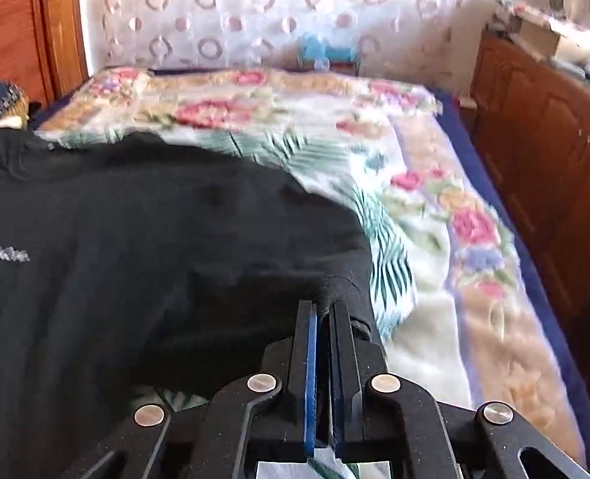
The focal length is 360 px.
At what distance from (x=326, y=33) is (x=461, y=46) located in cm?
74.7

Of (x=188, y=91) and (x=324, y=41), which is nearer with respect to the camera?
(x=188, y=91)

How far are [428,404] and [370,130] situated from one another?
3.325 ft

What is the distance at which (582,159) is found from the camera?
92.8cm

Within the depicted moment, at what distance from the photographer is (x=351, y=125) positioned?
1.019 metres

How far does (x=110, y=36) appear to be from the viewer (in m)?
1.801

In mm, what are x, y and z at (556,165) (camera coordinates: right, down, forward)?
(946, -261, 1072)

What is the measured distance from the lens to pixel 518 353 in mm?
450

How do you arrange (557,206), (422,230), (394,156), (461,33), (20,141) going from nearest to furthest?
(20,141) < (422,230) < (394,156) < (557,206) < (461,33)

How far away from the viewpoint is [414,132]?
101.1 cm

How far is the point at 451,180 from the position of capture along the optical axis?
832 millimetres

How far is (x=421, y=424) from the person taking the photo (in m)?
0.063

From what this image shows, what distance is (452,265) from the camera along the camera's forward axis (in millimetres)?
594

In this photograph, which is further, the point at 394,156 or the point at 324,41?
the point at 324,41

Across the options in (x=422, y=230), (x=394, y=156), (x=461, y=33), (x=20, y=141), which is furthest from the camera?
(x=461, y=33)

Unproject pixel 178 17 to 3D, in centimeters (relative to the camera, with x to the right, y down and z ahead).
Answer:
(-67.3, -122.9, 171.9)

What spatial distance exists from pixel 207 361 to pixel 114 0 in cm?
232.6

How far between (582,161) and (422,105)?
0.603m

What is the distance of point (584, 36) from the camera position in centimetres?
96.4

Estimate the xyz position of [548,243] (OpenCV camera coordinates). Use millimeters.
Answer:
(929, 25, 1129)

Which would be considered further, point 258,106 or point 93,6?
point 93,6

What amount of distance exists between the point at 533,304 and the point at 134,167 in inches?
24.12

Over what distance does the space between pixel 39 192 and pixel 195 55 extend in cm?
186.3
